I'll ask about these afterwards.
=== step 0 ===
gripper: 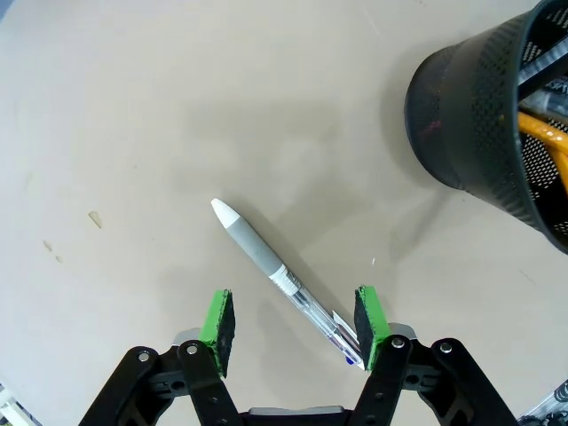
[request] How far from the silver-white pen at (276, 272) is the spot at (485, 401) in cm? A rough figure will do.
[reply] about 12 cm
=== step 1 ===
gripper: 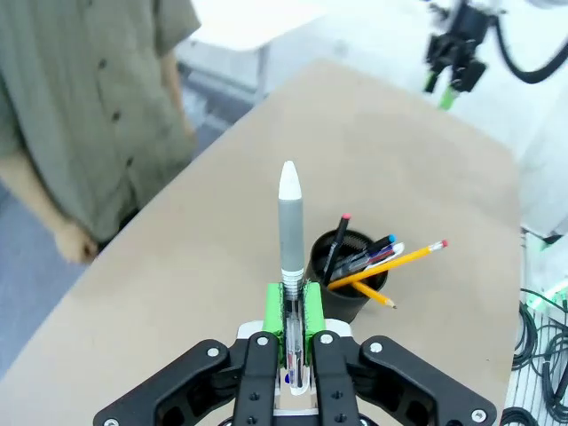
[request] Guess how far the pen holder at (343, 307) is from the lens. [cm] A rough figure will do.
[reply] about 31 cm
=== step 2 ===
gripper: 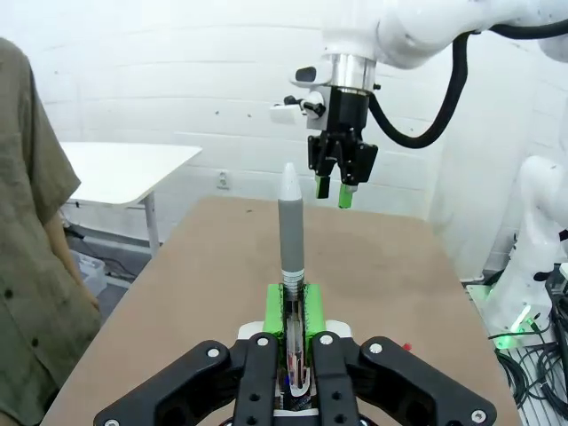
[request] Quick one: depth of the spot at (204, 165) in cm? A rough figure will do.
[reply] about 181 cm
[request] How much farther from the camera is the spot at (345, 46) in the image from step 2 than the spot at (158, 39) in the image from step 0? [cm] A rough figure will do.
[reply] 27 cm
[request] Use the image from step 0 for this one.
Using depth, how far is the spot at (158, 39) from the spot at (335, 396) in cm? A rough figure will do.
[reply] about 26 cm
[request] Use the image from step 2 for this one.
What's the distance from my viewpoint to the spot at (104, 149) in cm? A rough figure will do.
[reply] about 121 cm
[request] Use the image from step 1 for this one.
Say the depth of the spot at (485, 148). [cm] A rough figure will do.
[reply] about 65 cm
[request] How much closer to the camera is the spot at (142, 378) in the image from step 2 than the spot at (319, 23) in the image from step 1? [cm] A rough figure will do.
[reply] 125 cm
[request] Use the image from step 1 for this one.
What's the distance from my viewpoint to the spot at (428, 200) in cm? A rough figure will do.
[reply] about 52 cm
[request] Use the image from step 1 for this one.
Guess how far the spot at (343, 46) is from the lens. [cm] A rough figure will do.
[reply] about 162 cm
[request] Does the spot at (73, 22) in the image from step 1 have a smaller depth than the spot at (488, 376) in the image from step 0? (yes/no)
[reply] no
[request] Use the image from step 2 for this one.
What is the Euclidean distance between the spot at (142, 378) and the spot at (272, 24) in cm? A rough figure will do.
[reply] about 160 cm
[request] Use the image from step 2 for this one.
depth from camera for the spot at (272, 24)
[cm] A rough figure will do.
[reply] about 142 cm
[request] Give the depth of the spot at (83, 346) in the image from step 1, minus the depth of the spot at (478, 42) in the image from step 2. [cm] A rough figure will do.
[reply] -92 cm
